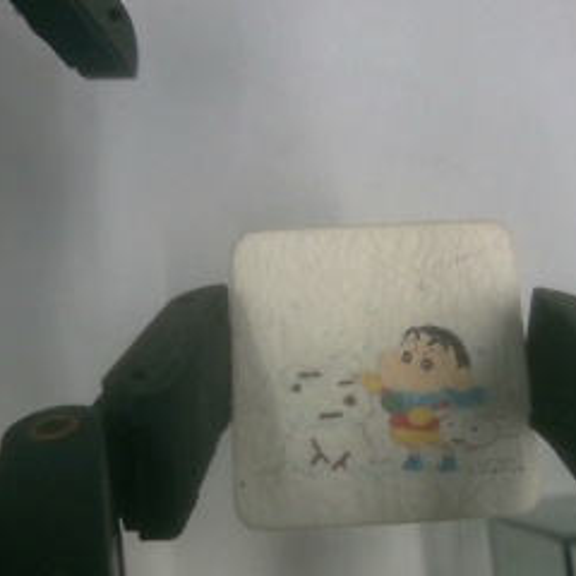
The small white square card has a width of 0.051 m.
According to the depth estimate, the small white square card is 0.089 m from the camera.
